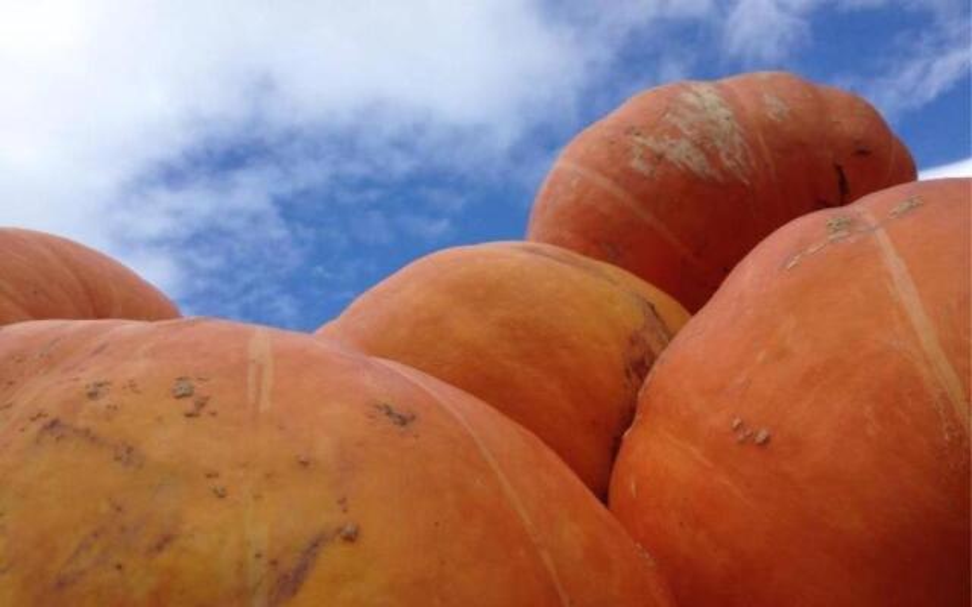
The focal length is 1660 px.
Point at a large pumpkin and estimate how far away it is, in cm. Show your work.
Pixel: (713, 173)
Edges: (530, 222), (886, 128)
Span in the image = √((886 - 530)² + (222 - 128)²) = 368 px
Actual span ≈ 45.0 cm
Distance from the camera = focal length × actual span / span in the image = 1660 × 45.0 / 368 = 203.0 cm
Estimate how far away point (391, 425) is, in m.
1.133
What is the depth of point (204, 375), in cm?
114.5
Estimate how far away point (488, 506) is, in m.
1.113
